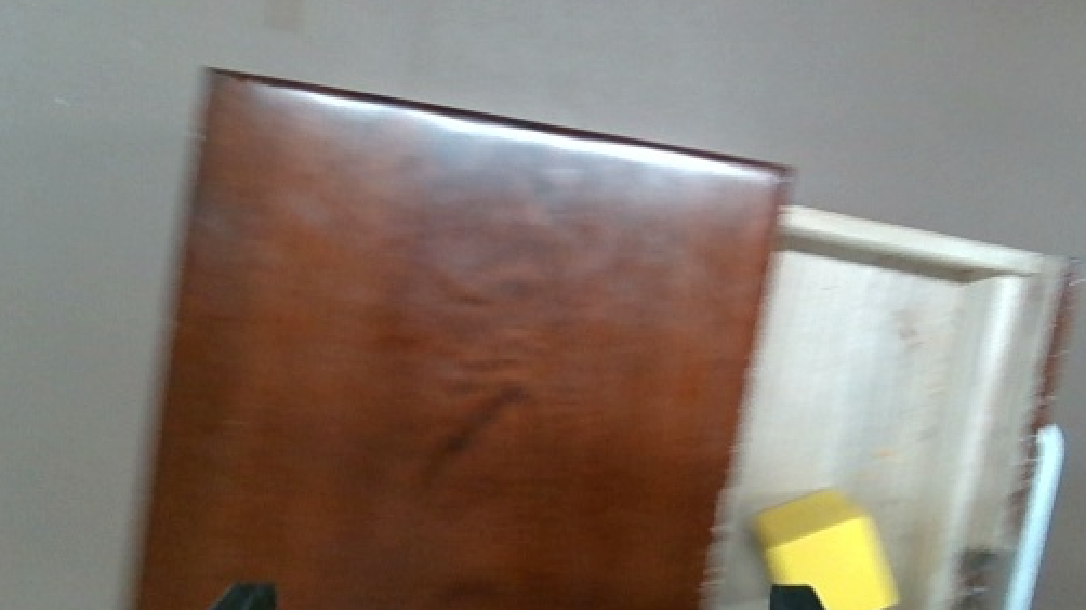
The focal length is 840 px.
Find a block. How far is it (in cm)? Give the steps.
Pixel: (820, 541)
Endpoints: (773, 578), (879, 539)
Size in pixels = sqrt((879 - 773)**2 + (578 - 539)**2) = 113 px
Actual size ~ 5.6 cm
Depth = focal length * actual size / size in pixels = 840 * 5.6 / 113 = 41.6 cm
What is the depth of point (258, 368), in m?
0.37
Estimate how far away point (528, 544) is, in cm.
36.7
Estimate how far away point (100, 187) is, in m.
0.57
